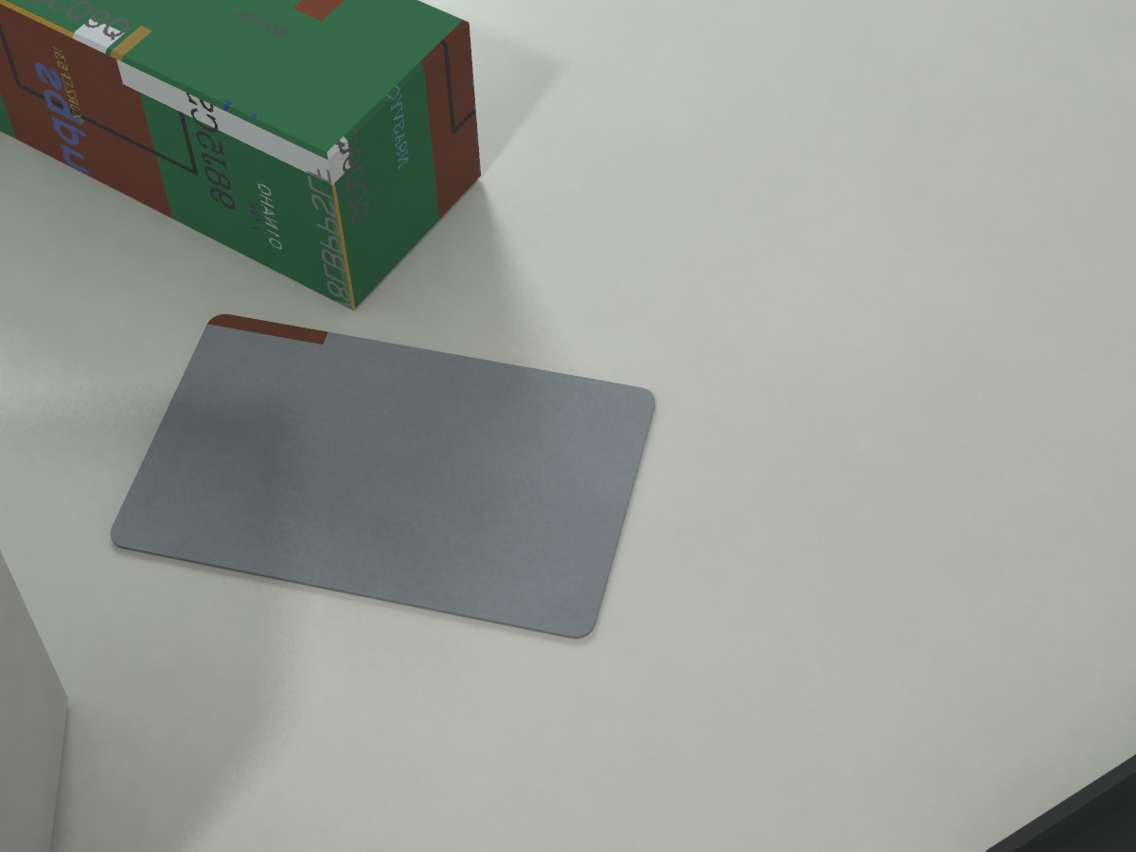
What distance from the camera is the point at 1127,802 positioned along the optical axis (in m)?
0.29

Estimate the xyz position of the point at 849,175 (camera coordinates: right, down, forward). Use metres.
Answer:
(0.056, -0.050, 0.380)

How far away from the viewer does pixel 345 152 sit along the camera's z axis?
1.089ft

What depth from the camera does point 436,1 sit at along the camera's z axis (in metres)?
0.41

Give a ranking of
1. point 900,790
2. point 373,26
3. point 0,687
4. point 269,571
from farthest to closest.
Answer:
point 373,26 → point 269,571 → point 900,790 → point 0,687

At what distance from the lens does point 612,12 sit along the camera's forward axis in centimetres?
41.1

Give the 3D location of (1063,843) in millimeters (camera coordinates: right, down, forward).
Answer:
(75, 63, 288)

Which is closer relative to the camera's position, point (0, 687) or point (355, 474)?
point (0, 687)

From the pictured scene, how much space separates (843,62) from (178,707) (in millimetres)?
194

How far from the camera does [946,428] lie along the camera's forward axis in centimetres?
34.1

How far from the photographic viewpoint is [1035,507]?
0.33 meters

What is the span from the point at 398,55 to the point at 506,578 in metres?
0.10

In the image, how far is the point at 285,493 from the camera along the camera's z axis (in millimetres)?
334

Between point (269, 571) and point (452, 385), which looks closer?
point (269, 571)

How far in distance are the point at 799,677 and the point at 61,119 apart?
0.18 metres

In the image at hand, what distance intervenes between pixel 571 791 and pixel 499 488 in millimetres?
60

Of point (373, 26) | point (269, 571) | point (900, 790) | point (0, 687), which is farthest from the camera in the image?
point (373, 26)

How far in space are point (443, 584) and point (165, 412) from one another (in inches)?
2.55

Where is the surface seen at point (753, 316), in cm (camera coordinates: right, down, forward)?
(3.5, -2.1, 35.8)

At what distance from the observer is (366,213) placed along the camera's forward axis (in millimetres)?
348

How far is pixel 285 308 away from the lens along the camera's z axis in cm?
36.1

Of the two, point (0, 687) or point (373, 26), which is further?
point (373, 26)

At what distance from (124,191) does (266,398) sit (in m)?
0.06
